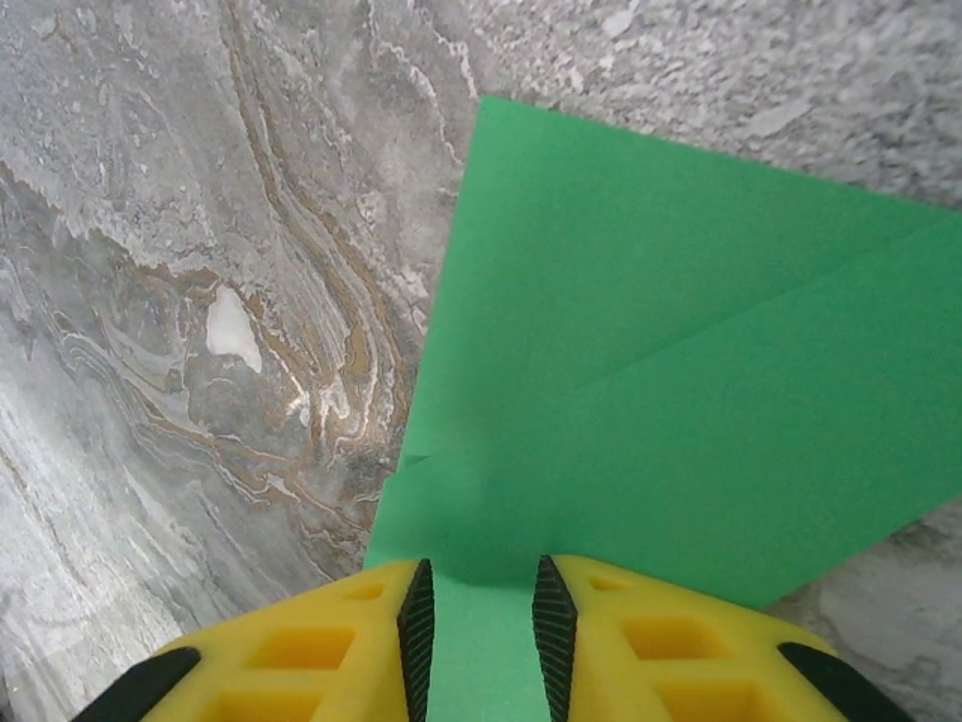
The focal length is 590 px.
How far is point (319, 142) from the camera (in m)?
0.106
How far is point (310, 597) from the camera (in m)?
0.076
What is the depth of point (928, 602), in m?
0.065
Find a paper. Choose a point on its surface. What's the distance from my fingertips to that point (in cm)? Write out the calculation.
Where the fingertips would meet: pixel (489, 584), depth ~ 9.3 cm
Paper: pixel (689, 379), depth ~ 7.6 cm
Ahead = object depth - fingertip depth = 7.6 - 9.3 = -1.7 cm
Right of the fingertips ~ 2.6 cm
Down from the fingertips ~ -3.3 cm
Distance = sqrt(ahead**2 + right**2 + down**2) = sqrt((-1.7)**2 + 2.6**2 + (-3.3)**2) = 4.5 cm
